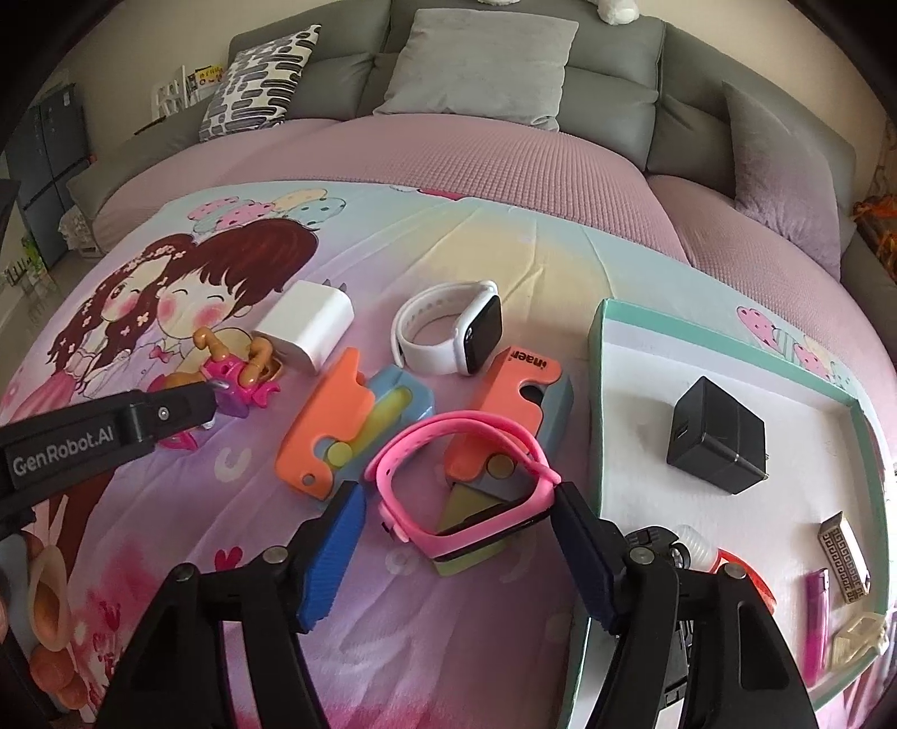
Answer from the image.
> does moving the white watch at (475, 302) to the pink watch at (490, 525) mean bringing it closer to the camera or farther from the camera?
Closer.
> Is a gripper opening of 10 cm wide enough to fit around the pink watch at (490, 525)? Write 1 for yes and 0 for no.
1
> Taking the pink watch at (490, 525) as the starting point, is the white watch at (475, 302) up or down in the frame?
Up.
> Is the 4 cm opening of the gripper too small for the white watch at (475, 302)? Write 1 for yes and 0 for no.
1
